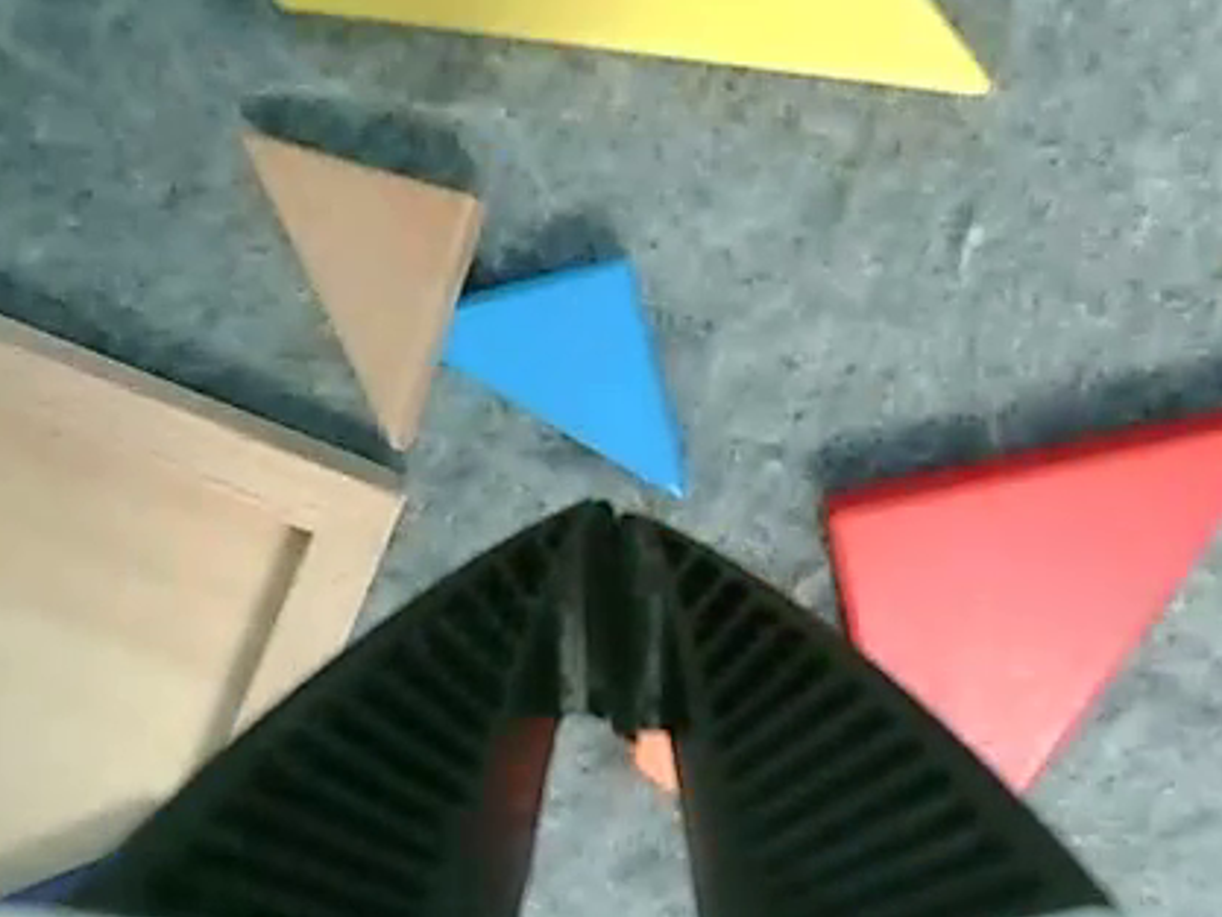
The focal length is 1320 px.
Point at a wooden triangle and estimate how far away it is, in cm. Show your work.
Location: (382, 238)
Opposite edges: (316, 295), (480, 217)
Span in pixels = sqrt((480 - 316)**2 + (295 - 217)**2) = 182 px
True span ~ 2.4 cm
Distance = focal length * true span / span in pixels = 1320 * 2.4 / 182 = 17.4 cm
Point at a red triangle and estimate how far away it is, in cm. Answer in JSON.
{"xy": [1000, 581], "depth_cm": 19.1}
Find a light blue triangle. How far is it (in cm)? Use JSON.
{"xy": [558, 341], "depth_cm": 18.3}
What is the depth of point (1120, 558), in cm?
19.1
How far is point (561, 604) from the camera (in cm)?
11.1
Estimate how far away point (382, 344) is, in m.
0.17
